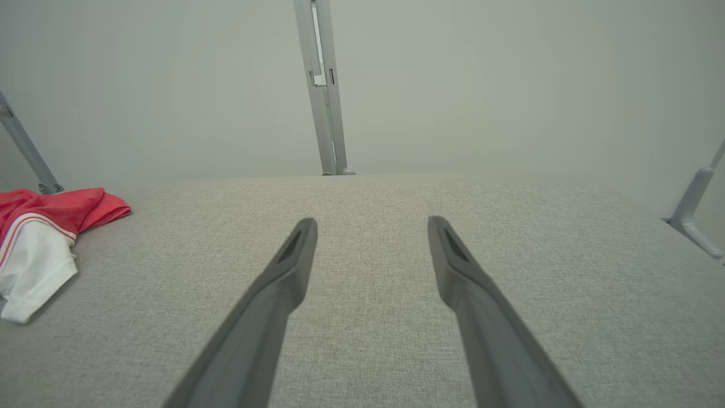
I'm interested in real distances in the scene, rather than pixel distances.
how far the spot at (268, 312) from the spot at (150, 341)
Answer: Approximately 0.222 m.
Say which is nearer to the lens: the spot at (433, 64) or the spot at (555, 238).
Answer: The spot at (555, 238).
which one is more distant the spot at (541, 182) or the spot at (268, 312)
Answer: The spot at (541, 182).
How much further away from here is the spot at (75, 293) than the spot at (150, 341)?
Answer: Approximately 0.049 m.
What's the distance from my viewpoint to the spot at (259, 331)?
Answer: Approximately 0.063 m.
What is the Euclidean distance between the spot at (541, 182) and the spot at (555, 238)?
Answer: Approximately 0.141 m.
